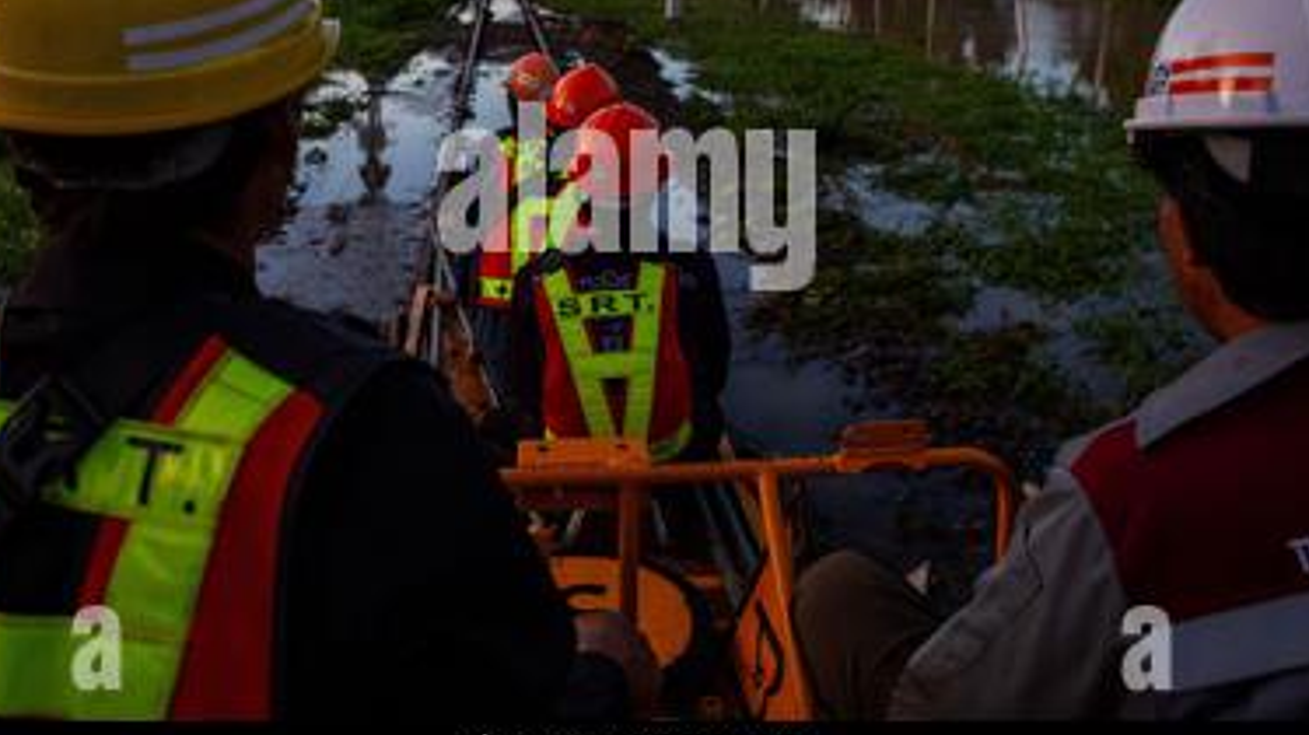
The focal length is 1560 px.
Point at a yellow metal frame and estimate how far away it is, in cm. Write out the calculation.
Pixel: (761, 477)
Endpoints: (519, 498), (1016, 491)
Apparent span = √((1016 − 519)² + (498 − 491)²) = 497 px
Real span ≈ 63.6 cm
Distance from the camera = focal length × real span / apparent span = 1560 × 63.6 / 497 = 199.6 cm
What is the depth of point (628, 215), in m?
2.458
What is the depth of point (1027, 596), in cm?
135.7
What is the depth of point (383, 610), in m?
1.202
